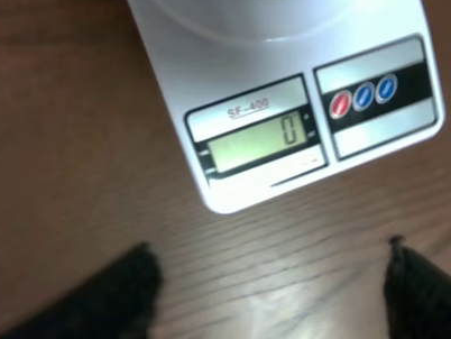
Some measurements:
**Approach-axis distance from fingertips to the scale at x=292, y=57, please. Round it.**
5 in.

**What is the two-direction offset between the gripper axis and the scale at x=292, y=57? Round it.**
Right by 0 in, up by 1 in.

